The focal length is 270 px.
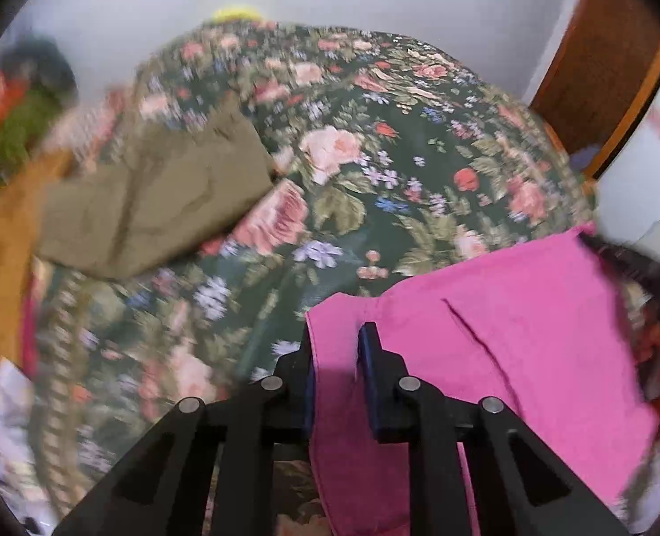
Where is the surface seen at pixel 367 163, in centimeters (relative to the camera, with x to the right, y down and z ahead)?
(2.9, -8.1, 20.1)

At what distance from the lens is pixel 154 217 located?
0.795ft

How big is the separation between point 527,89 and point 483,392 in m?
2.521

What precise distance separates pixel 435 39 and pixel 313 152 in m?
1.622

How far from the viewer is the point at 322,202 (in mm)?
188

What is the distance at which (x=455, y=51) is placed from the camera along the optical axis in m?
1.152

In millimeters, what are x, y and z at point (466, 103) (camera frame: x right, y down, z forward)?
(183, -222, 285)

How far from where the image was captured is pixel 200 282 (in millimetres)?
171

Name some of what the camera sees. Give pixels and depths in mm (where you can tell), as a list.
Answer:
- wooden board (5, 252)
- door (605, 66)
- floral bedspread (383, 177): 200 mm

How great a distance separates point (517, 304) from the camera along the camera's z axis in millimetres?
157

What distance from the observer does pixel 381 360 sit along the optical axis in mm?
92

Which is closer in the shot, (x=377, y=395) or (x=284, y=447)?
(x=377, y=395)

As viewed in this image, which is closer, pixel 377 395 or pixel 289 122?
pixel 377 395

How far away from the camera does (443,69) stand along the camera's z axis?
1.103 ft

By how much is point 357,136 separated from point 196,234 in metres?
0.160

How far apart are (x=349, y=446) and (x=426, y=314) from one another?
0.079 m

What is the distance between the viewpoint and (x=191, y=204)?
0.756 ft

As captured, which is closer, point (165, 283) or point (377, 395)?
point (377, 395)
